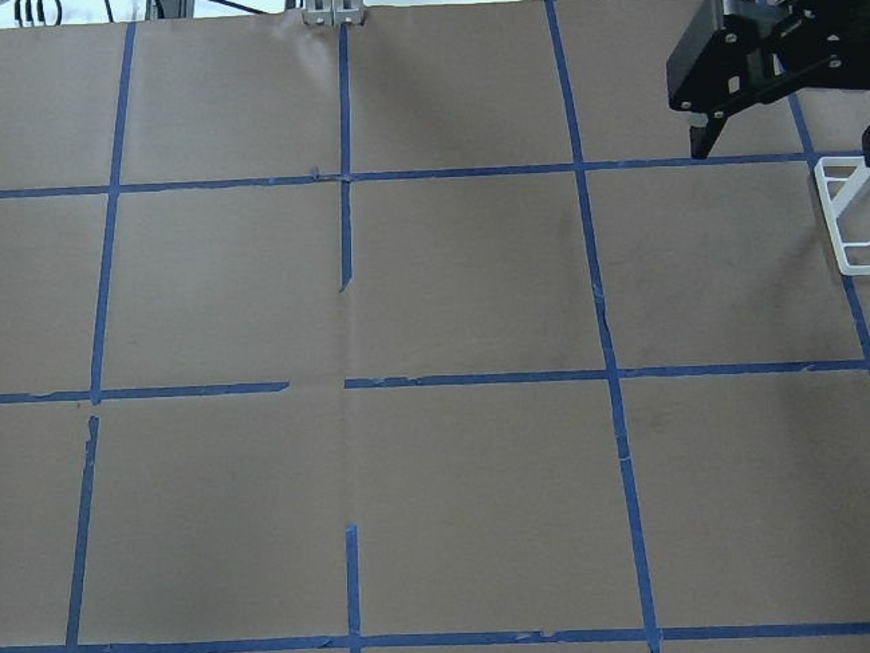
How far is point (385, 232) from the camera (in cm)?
95.1
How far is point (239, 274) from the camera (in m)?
0.94
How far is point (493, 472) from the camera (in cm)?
83.9
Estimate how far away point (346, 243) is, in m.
0.95
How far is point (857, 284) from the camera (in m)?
0.90
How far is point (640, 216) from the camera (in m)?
0.94
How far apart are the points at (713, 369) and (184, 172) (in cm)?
56.7
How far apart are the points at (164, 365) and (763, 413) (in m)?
0.56
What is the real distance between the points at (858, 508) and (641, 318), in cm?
25.0
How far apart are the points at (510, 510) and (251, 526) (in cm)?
22.9
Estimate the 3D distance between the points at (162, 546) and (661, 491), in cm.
44.4
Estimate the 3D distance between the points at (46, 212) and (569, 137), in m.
0.56
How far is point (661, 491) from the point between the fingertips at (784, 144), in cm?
38.9
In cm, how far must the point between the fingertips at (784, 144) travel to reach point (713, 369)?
38.9
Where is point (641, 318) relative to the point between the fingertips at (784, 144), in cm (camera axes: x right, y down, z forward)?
5.2, 6.2, 38.8
